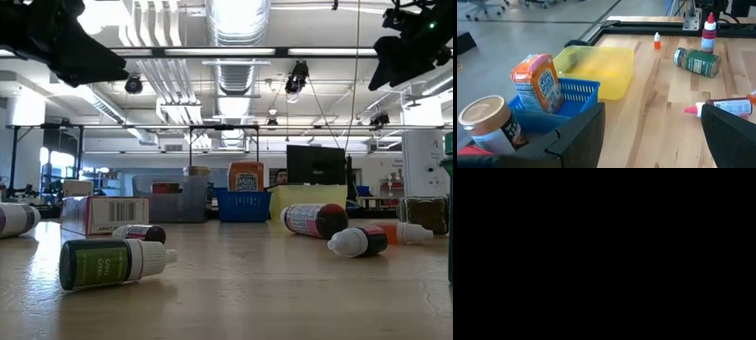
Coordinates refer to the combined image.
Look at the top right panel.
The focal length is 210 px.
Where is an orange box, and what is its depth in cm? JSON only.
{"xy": [537, 81], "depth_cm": 37.0}
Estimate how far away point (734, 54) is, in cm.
57.5
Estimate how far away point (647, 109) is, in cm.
42.8
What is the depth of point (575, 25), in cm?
306.3
